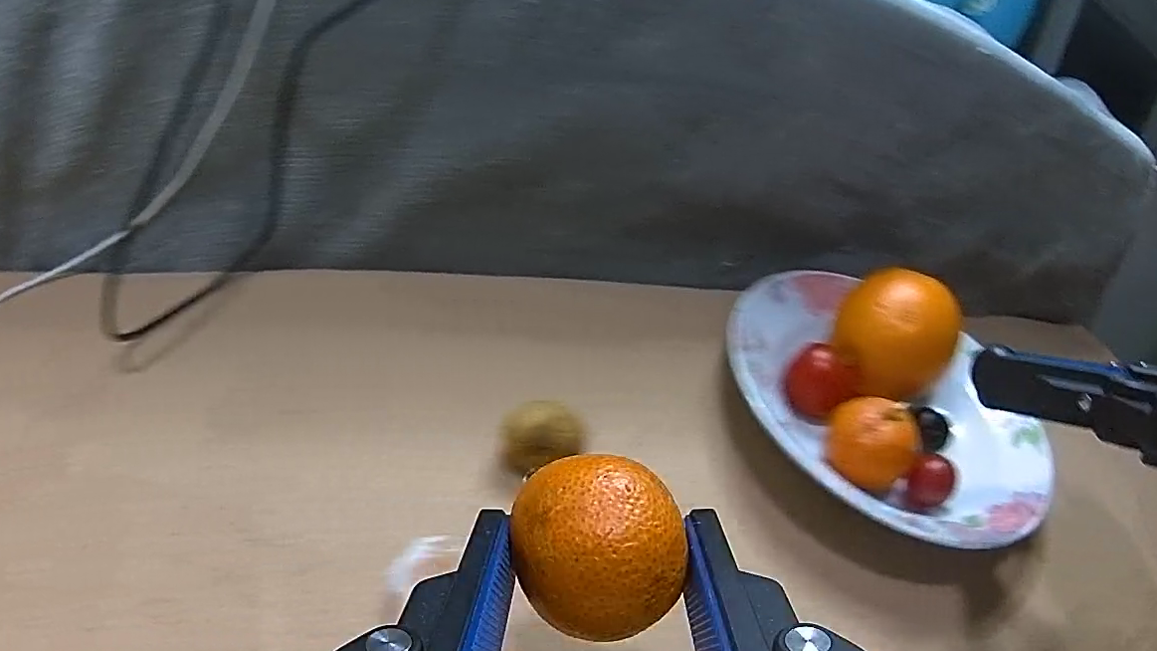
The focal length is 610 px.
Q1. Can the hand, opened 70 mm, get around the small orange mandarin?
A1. Yes

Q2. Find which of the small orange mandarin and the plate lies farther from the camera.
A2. plate

